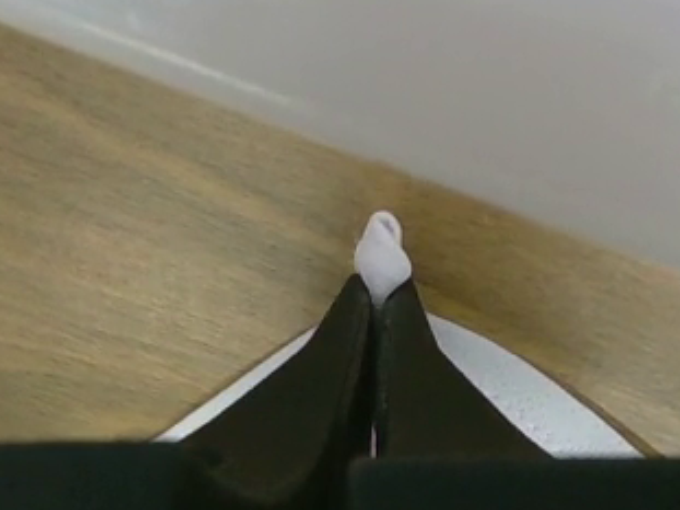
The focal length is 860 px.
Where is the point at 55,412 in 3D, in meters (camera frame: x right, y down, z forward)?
(-0.053, 0.029, 0.170)

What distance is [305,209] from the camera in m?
0.152

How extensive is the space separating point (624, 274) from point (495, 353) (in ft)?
0.088

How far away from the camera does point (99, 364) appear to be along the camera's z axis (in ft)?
0.544

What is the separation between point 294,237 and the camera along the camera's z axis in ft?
0.504

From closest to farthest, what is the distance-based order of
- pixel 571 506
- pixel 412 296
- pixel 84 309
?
pixel 571 506 < pixel 412 296 < pixel 84 309

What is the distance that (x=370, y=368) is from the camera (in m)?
0.112

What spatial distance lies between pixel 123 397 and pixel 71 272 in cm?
2.5

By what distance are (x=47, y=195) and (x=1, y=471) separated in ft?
0.429

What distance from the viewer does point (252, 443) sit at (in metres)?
0.081

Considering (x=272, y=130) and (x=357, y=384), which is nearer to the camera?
(x=357, y=384)

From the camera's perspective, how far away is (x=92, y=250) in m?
0.160

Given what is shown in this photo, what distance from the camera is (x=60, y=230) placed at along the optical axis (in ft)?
0.524

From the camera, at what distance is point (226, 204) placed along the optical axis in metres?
0.154

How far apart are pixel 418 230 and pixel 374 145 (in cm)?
1.7

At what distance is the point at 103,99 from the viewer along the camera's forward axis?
0.152 meters

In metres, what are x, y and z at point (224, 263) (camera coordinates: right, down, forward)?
(-0.020, 0.001, 0.157)

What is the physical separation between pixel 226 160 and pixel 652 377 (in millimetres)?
85

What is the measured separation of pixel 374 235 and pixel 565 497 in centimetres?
11.7

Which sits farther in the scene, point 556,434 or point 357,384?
point 556,434

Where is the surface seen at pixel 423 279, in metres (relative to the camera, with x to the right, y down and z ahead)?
(0.015, 0.004, 0.152)

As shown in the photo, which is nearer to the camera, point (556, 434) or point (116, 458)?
point (116, 458)

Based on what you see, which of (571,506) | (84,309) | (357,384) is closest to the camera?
(571,506)
